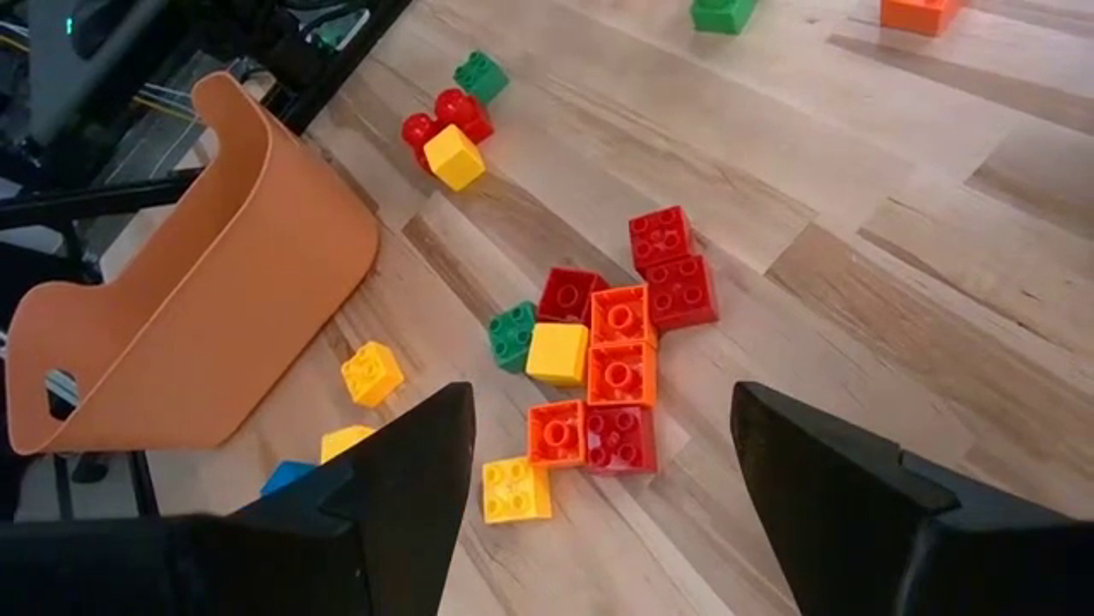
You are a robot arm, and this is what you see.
* **width across the small yellow block seen at (515, 479):** 36 millimetres.
* **width of the small red plastic brick seen at (681, 288) in scene:** 33 millimetres.
* **depth reading for the green block seen at (481, 77):** 432 millimetres.
